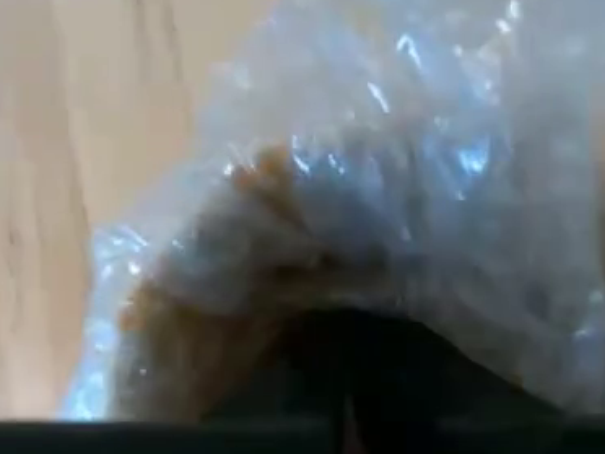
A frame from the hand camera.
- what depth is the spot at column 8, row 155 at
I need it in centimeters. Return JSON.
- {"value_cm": 19.2}
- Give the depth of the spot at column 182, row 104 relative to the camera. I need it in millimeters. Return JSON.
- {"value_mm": 177}
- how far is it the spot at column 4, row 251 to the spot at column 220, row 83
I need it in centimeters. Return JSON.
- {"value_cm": 10.1}
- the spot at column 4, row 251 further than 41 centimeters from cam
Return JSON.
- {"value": false}
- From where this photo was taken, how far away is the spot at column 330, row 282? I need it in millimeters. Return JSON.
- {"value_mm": 101}
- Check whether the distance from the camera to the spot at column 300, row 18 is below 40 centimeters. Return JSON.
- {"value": true}
